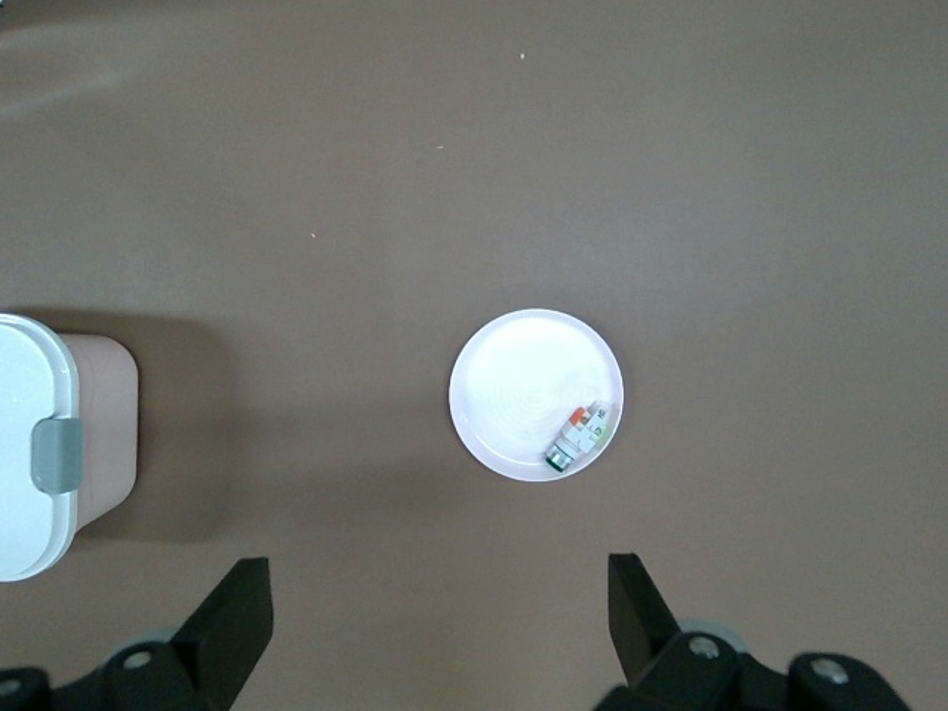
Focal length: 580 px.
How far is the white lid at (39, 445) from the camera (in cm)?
51.2
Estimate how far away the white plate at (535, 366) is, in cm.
61.7
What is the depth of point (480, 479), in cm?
63.2
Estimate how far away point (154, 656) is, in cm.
10.5
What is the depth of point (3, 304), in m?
0.642
